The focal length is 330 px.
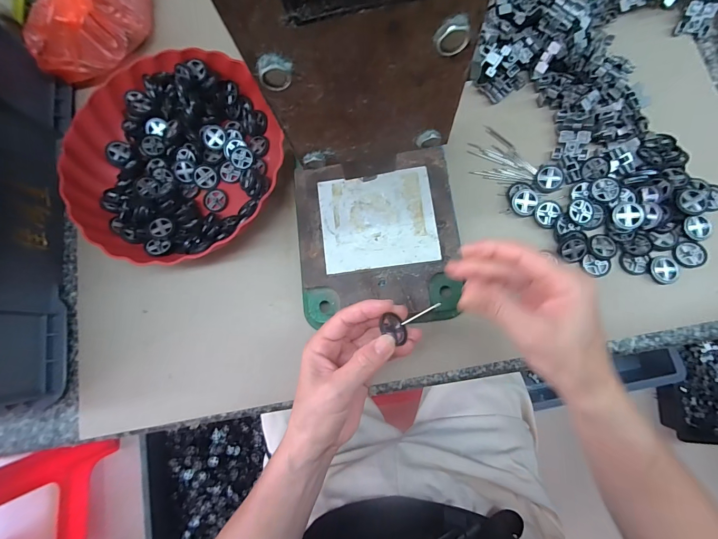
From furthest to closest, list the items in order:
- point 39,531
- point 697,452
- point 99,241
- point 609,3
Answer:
point 39,531
point 697,452
point 609,3
point 99,241

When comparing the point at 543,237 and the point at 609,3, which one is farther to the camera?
the point at 609,3

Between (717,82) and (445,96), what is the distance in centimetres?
44.3

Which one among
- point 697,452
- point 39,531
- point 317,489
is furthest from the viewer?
point 39,531

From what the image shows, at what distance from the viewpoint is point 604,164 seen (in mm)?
342

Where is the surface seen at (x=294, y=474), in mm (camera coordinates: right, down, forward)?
(-51, 162, 264)

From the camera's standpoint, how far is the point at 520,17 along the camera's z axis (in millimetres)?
368

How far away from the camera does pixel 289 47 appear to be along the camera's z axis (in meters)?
0.10

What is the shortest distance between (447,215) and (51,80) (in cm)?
50.5

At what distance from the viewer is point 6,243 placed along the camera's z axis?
0.33 meters

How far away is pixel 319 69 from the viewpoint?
11.2cm

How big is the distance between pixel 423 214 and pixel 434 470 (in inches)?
12.52

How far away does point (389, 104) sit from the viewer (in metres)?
0.14

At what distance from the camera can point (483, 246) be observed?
0.783 ft

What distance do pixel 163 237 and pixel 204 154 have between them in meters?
0.11

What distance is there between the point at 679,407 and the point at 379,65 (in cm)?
119.1

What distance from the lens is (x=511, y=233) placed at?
35.1 centimetres

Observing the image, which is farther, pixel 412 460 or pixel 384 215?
pixel 412 460

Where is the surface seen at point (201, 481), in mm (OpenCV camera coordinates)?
(-439, 591, 935)

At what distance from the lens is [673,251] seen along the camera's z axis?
33.3 cm

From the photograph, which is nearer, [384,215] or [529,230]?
[384,215]

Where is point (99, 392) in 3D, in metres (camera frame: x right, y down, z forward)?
(-0.285, 0.135, 0.368)

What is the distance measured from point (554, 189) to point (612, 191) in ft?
0.17
